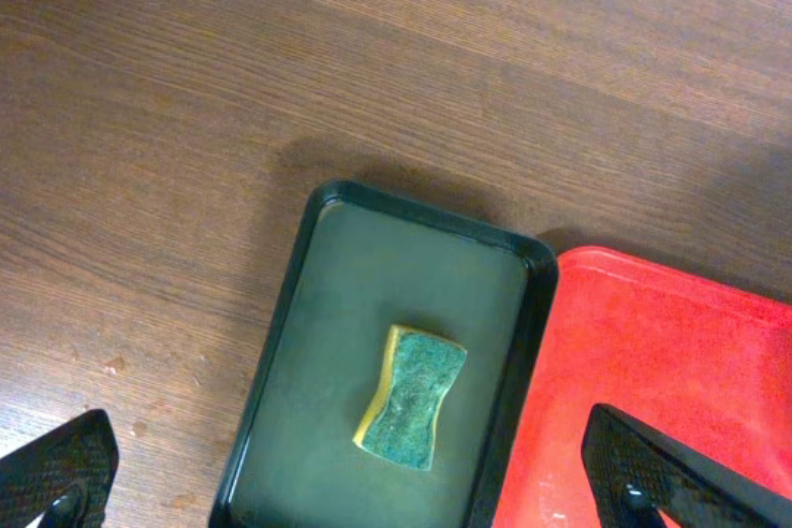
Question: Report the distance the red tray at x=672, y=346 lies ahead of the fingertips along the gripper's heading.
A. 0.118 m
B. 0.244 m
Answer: B.

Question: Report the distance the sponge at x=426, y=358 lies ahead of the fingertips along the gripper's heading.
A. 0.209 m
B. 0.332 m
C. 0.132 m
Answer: A.

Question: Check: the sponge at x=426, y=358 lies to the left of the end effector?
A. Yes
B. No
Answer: B.

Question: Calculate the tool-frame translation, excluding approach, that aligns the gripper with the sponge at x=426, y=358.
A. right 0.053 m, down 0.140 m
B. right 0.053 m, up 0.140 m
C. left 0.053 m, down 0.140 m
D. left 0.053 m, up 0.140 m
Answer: A.

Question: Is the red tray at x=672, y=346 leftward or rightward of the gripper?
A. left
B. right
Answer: B.

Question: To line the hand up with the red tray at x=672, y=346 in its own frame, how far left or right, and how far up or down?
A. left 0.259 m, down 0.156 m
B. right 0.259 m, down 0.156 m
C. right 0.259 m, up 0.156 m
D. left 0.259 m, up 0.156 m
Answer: B.

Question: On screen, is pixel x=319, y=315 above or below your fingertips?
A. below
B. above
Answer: B.

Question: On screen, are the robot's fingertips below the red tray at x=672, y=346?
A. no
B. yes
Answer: B.

